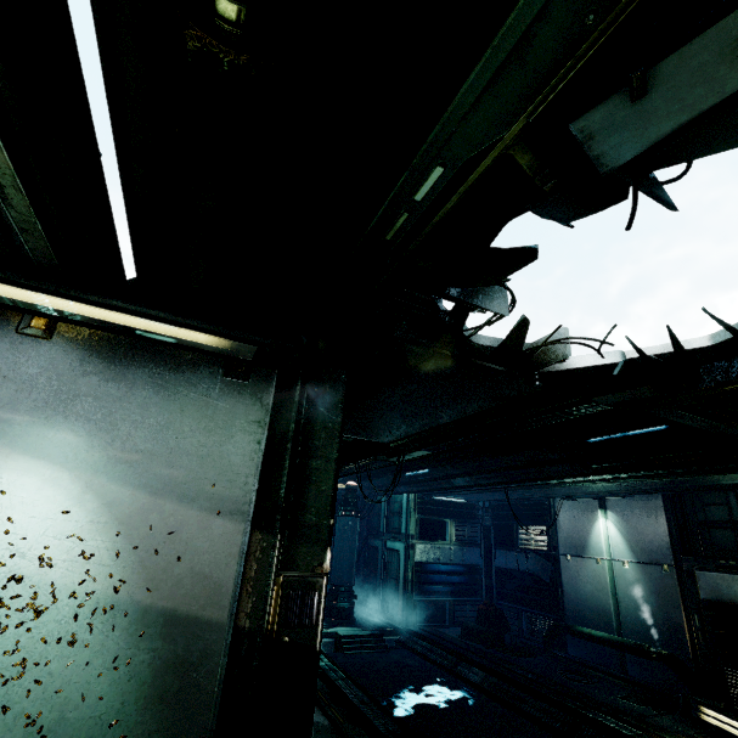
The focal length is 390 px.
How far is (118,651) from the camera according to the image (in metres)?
1.75

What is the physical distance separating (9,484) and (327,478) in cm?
152

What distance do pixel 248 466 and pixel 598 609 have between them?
41.4ft

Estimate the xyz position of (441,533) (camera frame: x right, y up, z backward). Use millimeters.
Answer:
(2797, -6253, -14617)

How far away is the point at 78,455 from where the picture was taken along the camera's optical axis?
6.31ft

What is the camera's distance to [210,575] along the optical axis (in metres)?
1.99

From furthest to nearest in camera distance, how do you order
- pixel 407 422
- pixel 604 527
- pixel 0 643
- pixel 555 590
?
pixel 555 590
pixel 604 527
pixel 407 422
pixel 0 643

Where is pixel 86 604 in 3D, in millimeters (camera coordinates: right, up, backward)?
(-1271, -1067, -1756)

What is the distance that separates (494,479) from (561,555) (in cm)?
422

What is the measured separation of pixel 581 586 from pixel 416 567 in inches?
207

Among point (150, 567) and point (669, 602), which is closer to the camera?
point (150, 567)

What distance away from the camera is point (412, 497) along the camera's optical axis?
14.4 m

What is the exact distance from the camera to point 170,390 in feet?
7.20

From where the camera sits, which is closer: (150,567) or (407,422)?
(150,567)

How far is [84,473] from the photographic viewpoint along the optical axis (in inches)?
75.2

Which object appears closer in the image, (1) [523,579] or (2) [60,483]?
(2) [60,483]

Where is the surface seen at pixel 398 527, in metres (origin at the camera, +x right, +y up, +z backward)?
(1.14, -6.05, -14.73)

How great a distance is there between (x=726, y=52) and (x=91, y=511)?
298 cm

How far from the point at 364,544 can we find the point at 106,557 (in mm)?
15167

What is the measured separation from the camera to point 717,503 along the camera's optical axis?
8.81 metres

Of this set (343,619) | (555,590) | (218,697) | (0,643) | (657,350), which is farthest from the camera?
(343,619)

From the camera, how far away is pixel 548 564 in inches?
485

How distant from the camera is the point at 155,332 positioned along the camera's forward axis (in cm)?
220
